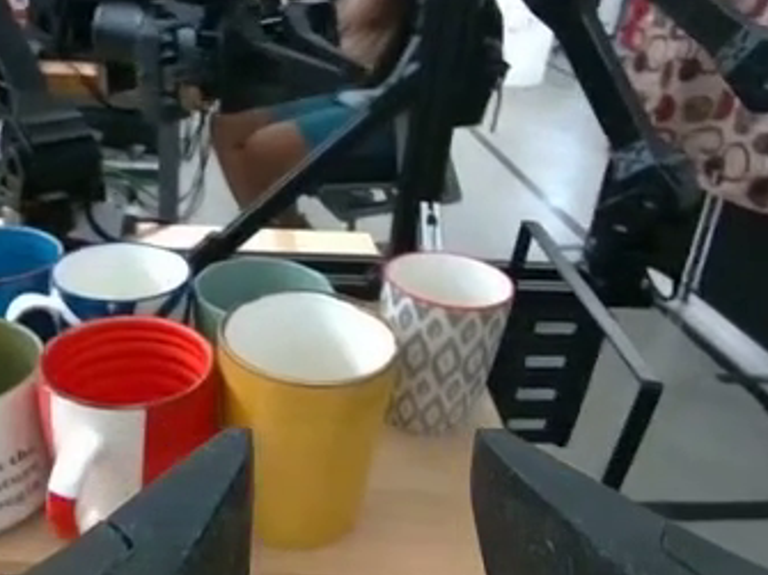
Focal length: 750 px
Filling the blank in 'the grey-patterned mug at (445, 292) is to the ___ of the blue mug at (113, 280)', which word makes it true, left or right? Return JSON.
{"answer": "right"}
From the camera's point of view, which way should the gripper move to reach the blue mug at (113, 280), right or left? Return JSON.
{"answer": "left"}
